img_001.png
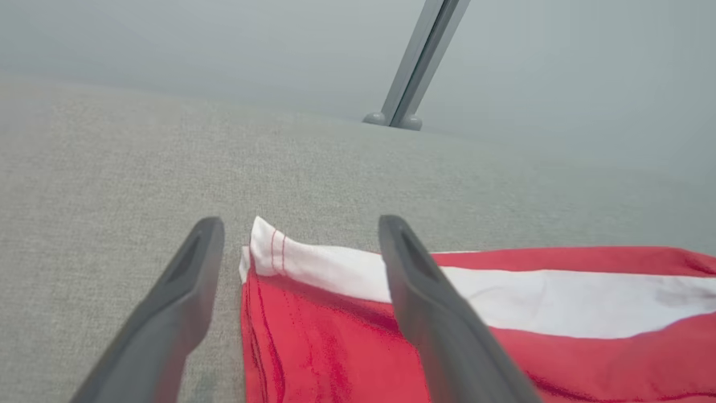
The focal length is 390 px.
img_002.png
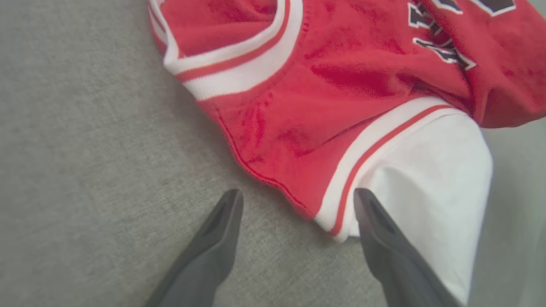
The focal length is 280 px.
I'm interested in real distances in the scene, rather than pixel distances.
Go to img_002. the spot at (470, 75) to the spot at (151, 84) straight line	170 mm
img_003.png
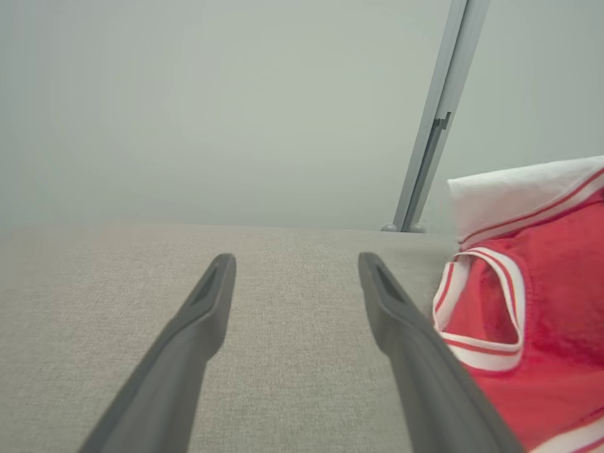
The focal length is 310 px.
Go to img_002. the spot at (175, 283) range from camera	65 mm
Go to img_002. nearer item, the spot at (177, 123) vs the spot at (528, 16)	the spot at (177, 123)
